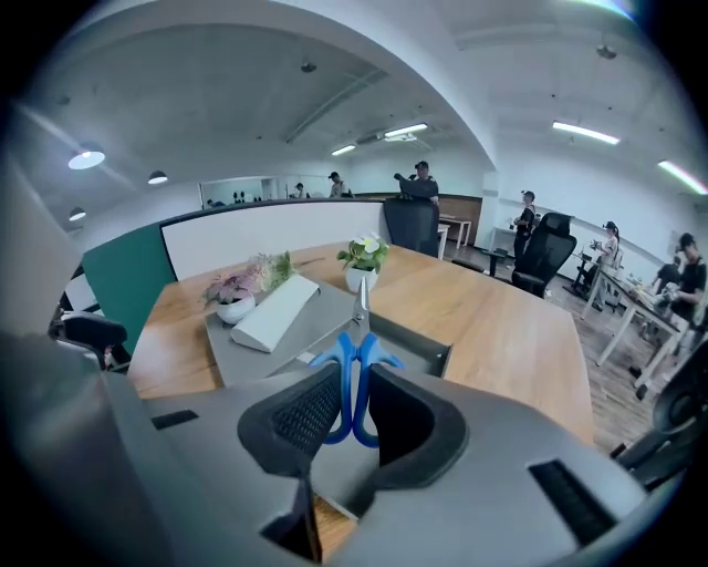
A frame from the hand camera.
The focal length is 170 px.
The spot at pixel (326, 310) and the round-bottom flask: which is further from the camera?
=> Not visible.
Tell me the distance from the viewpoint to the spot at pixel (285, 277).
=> 40.7 cm.
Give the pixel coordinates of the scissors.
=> (358, 349)
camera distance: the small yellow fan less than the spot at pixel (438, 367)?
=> Small yellow fan not found.
